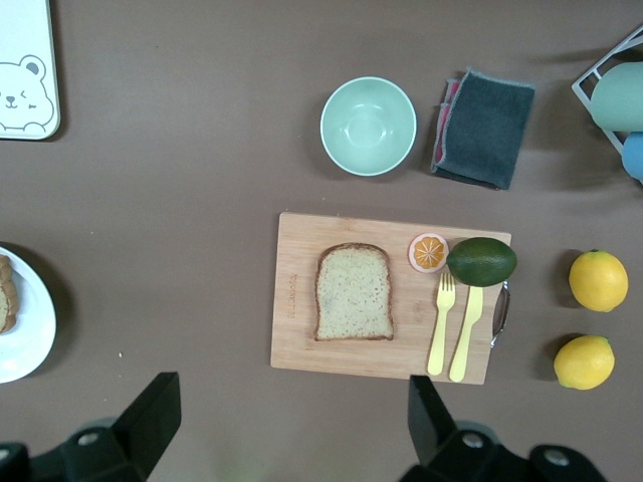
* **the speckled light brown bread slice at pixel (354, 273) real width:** 4.3 in
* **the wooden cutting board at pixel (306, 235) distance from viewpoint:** 21.8 in
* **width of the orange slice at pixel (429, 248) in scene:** 2.2 in
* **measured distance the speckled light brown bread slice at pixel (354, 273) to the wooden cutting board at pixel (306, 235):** 3.5 in
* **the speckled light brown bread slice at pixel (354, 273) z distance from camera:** 22.2 in
